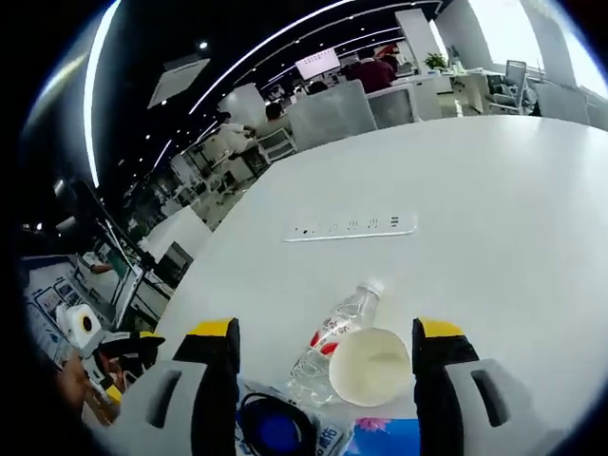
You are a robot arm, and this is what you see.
- How far are the spot at pixel (438, 266) and the spot at pixel (462, 238) from each other? (Unit: centimetres) Roughly is fine. Just the number.
= 7
- How far are the spot at pixel (194, 292) and the spot at pixel (365, 169) from each other? (Unit: centimetres) Roughly is fine. Just the number.
= 64
- How far are the spot at pixel (342, 243) and the spot at pixel (241, 154) from each other? (Unit: centimetres) Roughly is fine. Just the number.
= 353
- Need depth of the spot at pixel (438, 266) from the camera. (Unit: centimetres) Roughly is fine. Just the number.
= 26
- Is the spot at pixel (241, 154) or is the spot at pixel (365, 169) the farther one from the camera?
= spot at pixel (241, 154)
